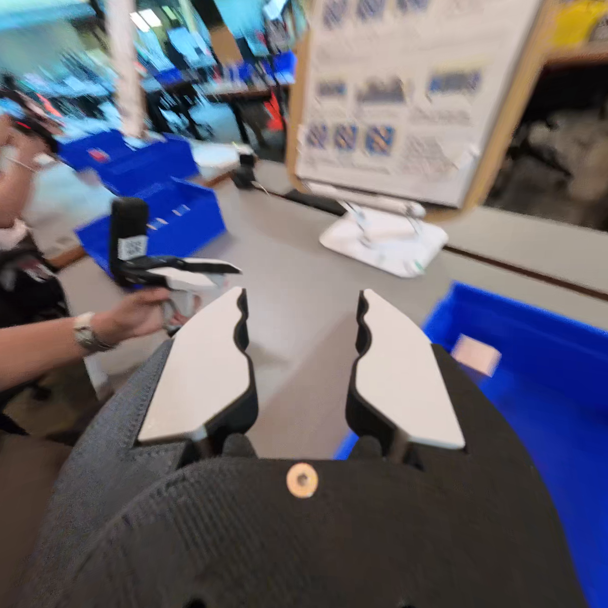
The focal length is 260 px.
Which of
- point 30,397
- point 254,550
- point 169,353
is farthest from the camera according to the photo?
point 30,397

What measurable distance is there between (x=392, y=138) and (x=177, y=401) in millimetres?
411

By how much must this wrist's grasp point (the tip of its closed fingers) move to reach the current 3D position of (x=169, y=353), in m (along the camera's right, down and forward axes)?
(-0.045, 0.023, -0.060)

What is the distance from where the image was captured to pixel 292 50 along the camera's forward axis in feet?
7.235

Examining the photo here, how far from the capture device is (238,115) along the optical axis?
3.024 meters

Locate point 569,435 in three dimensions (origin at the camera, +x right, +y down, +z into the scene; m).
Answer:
(0.284, 0.140, 0.273)

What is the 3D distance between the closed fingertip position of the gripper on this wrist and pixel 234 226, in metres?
0.617

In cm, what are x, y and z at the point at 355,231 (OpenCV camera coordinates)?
(11.6, -16.5, 57.9)

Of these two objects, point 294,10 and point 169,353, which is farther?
point 294,10

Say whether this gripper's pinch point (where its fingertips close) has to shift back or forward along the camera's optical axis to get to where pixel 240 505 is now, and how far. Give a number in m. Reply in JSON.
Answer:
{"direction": "back", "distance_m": 0.099}

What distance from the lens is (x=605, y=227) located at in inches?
55.42

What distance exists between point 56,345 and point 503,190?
2.435m

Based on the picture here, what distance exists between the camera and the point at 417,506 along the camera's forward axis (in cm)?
4.7

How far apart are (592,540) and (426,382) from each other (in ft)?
1.033

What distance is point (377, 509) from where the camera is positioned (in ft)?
0.154

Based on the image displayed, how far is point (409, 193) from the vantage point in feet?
1.180

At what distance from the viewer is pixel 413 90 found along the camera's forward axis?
0.322m

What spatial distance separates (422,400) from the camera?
0.072m

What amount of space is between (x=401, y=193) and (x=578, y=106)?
6.558 ft

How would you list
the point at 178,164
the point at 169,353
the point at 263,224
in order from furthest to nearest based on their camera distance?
the point at 178,164
the point at 263,224
the point at 169,353

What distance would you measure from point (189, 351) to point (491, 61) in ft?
1.332

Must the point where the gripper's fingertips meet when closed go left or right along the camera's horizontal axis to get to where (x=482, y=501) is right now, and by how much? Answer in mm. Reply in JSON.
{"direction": "right", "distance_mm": 36}

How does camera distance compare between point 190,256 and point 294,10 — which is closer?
point 190,256

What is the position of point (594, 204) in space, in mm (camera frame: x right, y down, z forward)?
(1758, -601, 1545)

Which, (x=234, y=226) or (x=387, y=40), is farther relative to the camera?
(x=234, y=226)

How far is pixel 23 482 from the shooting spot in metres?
0.290

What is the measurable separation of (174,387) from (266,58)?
3211mm
